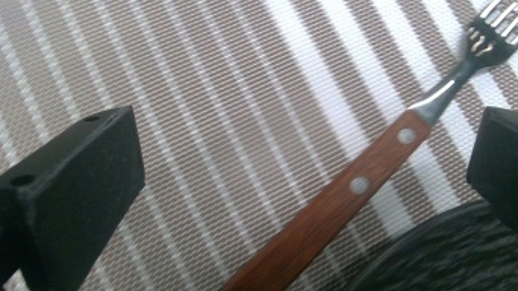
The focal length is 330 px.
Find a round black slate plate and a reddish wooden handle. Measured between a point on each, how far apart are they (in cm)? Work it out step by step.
Round black slate plate: at (459, 276), depth ≈ 11.2 cm
Reddish wooden handle: at (270, 272), depth ≈ 11.4 cm
Offset in the image plane ≈ 6.5 cm
Depth offset = 11.4 - 11.2 = 0.2 cm
Straight-line distance = √(offset in the image plane² + depth offset²) = √(6.5² + 0.2²) = 6.5 cm
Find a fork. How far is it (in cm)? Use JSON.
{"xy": [500, 29], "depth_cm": 15.0}
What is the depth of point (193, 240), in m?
0.12
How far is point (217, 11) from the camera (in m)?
0.14
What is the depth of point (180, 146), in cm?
12.3
